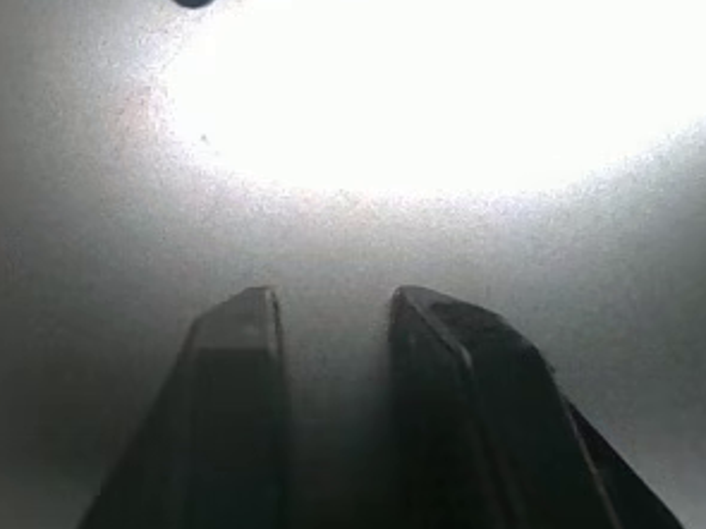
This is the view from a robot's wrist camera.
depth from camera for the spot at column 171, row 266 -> Its depth is about 10 centimetres.
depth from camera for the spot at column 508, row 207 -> Its depth is about 10 centimetres.
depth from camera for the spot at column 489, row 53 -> Its depth is about 11 centimetres.
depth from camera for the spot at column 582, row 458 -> Its depth is about 7 centimetres.
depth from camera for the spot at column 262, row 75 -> Its depth is about 11 centimetres.
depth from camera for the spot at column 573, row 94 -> Its depth is about 11 centimetres.
